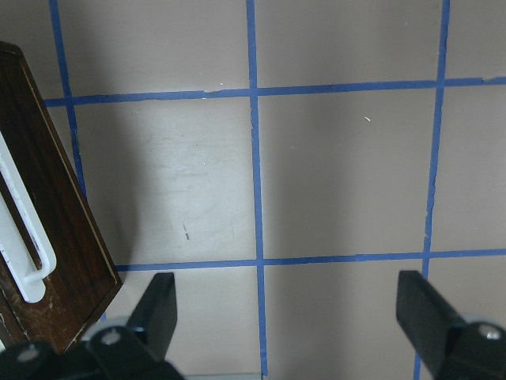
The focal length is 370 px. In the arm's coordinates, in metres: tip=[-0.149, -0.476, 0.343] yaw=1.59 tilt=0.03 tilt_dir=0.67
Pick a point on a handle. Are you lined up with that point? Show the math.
Handle: pixel (27, 276)
Where the gripper would land: (268, 158)
Error right in the picture ≈ -0.233 m
Error up in the picture ≈ -0.082 m
Picture right, in the arm's axes = (cos(yaw), sin(yaw)) = (cos(1.59), sin(1.59)) = (-0.019, 1.000)
Picture up, in the arm's axes = (-sin(yaw), cos(yaw)) = (-1.000, -0.019)
Move = error right * picture right + error up * picture up = -0.233 * (-0.019, 1.000) + (-0.082) * (-1.000, -0.019) = (0.086, -0.231) m
Target = tip + move = (-0.149, -0.476) + (0.086, -0.231) = (-0.063, -0.707) m
Length of the move = sqrt(0.086^2 + (-0.231)^2) = 0.246 m
Lined up (within 0.02 m)? 0.246 >= 0.02, so no
